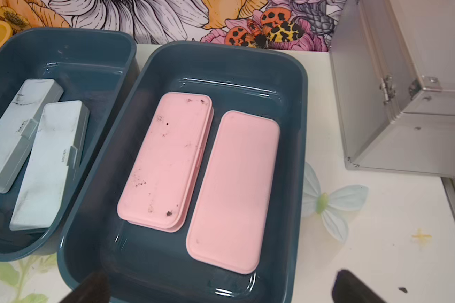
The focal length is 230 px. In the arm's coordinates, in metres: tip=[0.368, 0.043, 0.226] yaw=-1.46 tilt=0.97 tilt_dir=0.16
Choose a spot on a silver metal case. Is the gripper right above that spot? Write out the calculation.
Silver metal case: at (452, 64)
Spot straight below the gripper: (232, 283)
Error right in the image ≈ 0.215 m
Error up in the image ≈ 0.170 m
Image right, in the arm's axes = (cos(yaw), sin(yaw)) = (cos(-1.46), sin(-1.46)) = (0.111, -0.994)
Image up, in the arm's axes = (-sin(yaw), cos(yaw)) = (0.994, 0.111)
Move = error right × image right + error up × image up = 0.215 × (0.111, -0.994) + 0.170 × (0.994, 0.111) = (0.193, -0.195) m
Goal = tip + move = (0.368, 0.043) + (0.193, -0.195) = (0.561, -0.152) m
Distance to move = √(0.193² + (-0.195)²) = 0.274 m
Lined up (within 0.02 m)? 0.274 ≥ 0.02, so no
